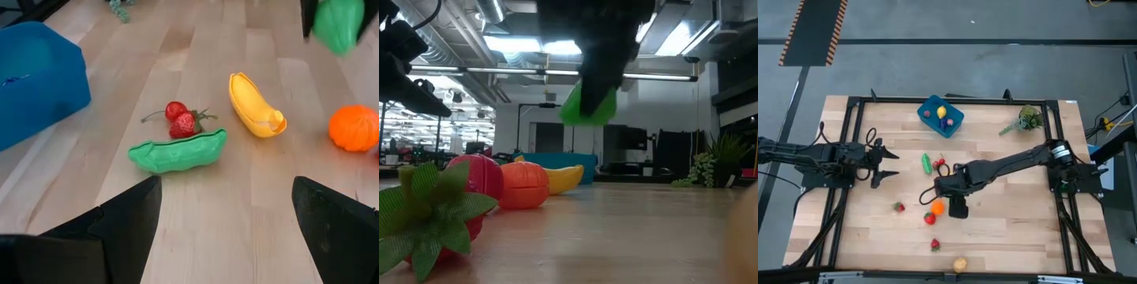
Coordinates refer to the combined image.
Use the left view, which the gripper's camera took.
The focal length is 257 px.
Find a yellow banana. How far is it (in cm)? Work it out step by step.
Position in the image: (256, 106)
Edge pixels: (240, 118), (263, 97)
Span in the image = sqrt((263 - 240)**2 + (118 - 97)**2) = 31 px
Physical span ~ 3.3 cm
Distance from the camera = focal length * physical span / span in the image = 257 * 3.3 / 31 = 27.4 cm
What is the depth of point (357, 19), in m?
0.24
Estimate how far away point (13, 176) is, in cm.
23.5
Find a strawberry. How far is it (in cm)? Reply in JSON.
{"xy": [179, 120], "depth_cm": 26.1}
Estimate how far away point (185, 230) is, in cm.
20.4
